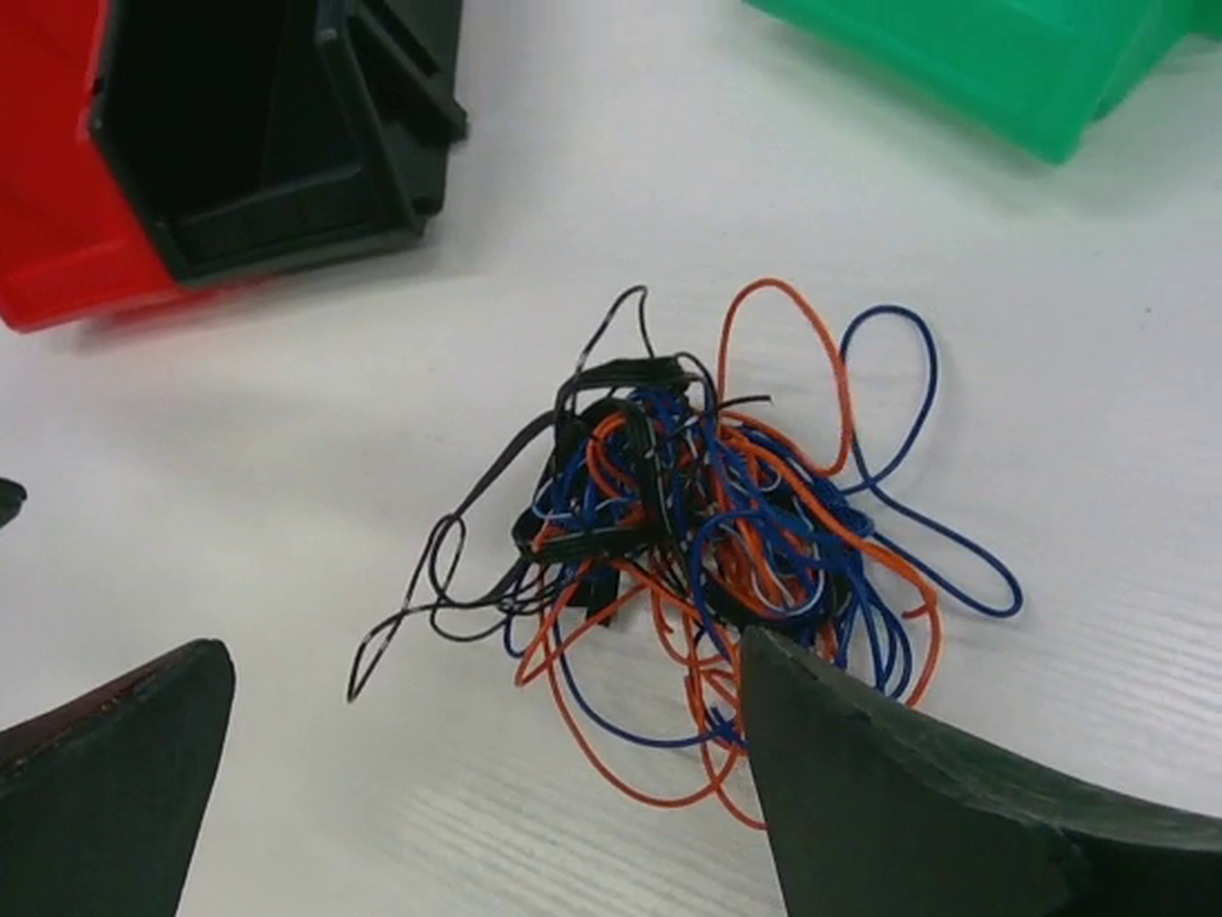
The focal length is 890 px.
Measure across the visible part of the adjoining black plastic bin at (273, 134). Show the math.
Actual size ≈ 13.2 cm
Opposite edges: (97, 141), (456, 141)
Size in pixels = 456 − 97 = 359 px
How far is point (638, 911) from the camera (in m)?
0.244
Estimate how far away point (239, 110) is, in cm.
37.1
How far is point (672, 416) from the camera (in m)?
0.224
